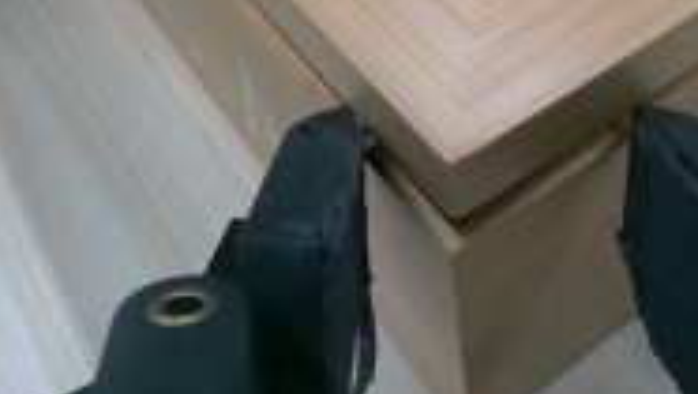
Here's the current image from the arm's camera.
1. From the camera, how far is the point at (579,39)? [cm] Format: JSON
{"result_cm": 8.8}
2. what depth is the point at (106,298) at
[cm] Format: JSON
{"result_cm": 18.9}
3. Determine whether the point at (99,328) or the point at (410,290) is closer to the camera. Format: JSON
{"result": "point at (410,290)"}
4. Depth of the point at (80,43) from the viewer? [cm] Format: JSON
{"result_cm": 23.6}
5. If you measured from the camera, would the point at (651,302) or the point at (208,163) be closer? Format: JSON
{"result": "point at (651,302)"}
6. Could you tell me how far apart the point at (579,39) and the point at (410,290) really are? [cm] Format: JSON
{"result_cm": 4.6}
